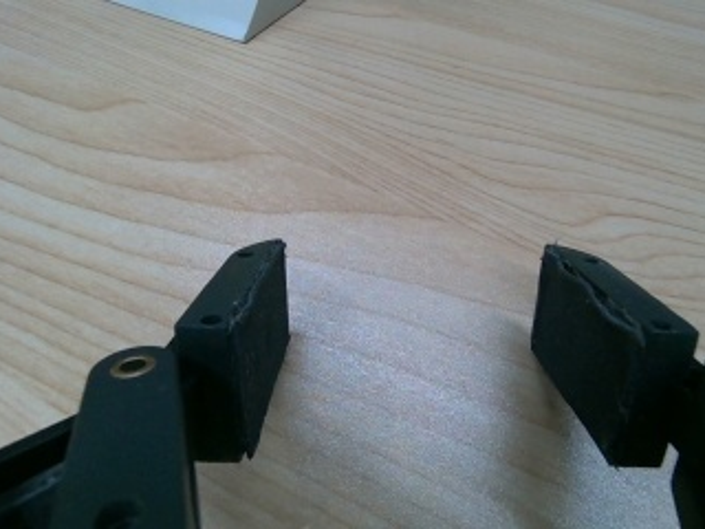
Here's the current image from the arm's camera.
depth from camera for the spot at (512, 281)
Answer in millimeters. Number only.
115
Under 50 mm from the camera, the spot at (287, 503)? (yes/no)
no
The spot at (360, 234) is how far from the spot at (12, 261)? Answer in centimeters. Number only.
8.7
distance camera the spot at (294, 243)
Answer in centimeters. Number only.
12.4
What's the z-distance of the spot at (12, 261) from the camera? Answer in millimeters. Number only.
122
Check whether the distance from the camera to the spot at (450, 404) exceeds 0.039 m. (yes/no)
yes
